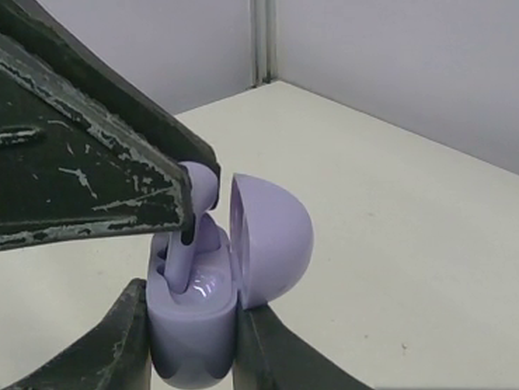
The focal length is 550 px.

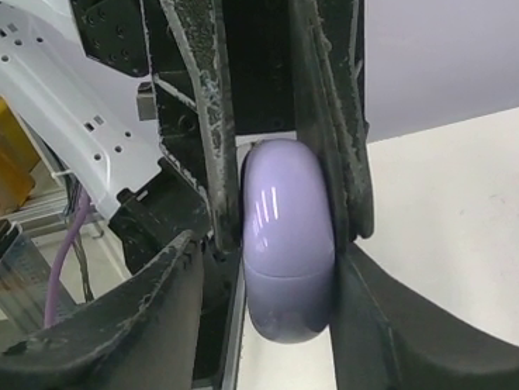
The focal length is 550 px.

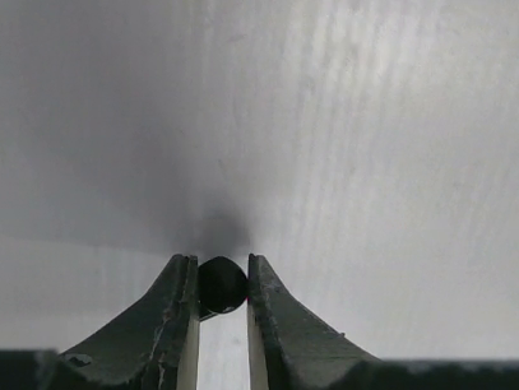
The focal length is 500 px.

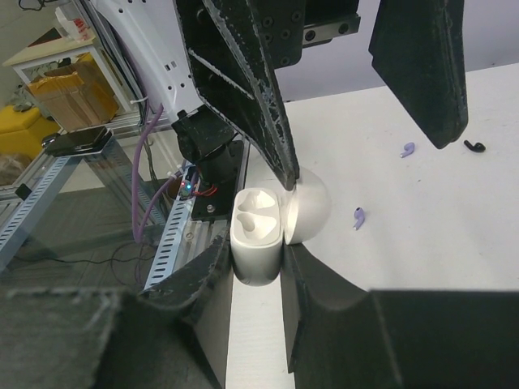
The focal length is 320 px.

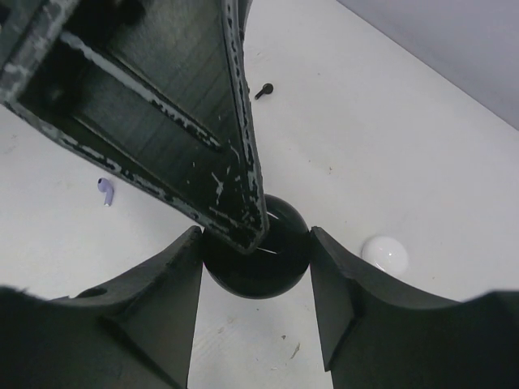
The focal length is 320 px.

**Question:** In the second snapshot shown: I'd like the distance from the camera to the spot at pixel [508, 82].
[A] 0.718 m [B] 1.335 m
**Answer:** [A] 0.718 m

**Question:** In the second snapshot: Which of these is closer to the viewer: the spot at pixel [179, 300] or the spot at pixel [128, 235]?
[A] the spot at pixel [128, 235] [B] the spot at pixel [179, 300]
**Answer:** [B] the spot at pixel [179, 300]

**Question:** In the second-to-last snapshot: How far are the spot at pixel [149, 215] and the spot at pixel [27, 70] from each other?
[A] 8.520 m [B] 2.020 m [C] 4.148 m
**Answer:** [B] 2.020 m

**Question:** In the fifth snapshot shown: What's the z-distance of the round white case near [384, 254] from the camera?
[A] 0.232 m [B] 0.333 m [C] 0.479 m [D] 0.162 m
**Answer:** [B] 0.333 m

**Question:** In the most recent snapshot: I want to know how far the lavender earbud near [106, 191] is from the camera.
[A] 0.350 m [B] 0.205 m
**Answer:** [A] 0.350 m

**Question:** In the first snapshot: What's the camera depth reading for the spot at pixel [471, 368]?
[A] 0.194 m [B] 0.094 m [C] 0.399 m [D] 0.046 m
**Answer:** [C] 0.399 m

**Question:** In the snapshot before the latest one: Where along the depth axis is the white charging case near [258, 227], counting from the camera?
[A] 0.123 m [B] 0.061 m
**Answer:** [A] 0.123 m

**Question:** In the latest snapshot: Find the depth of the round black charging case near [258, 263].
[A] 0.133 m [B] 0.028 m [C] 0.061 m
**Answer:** [A] 0.133 m

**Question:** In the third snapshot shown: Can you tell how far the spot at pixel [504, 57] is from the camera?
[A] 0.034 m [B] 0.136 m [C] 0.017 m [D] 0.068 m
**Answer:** [B] 0.136 m

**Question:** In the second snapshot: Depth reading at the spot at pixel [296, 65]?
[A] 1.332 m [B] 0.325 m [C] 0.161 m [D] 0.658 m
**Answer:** [C] 0.161 m

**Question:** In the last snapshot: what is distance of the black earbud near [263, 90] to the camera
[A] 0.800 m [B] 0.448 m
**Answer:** [B] 0.448 m

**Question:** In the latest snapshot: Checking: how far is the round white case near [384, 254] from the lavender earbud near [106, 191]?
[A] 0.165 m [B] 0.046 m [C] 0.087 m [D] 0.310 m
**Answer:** [D] 0.310 m

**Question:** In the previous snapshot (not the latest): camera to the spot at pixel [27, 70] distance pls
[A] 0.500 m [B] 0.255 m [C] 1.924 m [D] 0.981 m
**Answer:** [C] 1.924 m

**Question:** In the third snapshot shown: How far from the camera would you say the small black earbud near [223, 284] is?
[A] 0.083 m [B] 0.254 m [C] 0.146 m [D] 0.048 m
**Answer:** [C] 0.146 m

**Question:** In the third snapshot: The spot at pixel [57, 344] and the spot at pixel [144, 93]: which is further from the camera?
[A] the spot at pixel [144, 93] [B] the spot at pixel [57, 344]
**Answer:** [B] the spot at pixel [57, 344]

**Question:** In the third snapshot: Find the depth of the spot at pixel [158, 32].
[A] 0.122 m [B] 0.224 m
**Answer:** [A] 0.122 m

